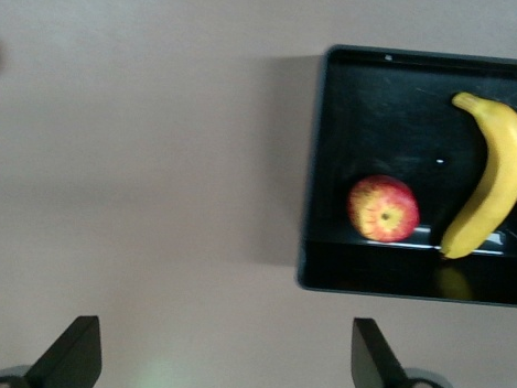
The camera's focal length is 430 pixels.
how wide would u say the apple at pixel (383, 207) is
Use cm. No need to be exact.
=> Width-wise, the apple at pixel (383, 207) comes in at 7 cm.
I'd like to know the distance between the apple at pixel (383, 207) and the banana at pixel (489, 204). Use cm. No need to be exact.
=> Between the apple at pixel (383, 207) and the banana at pixel (489, 204), the distance is 13 cm.
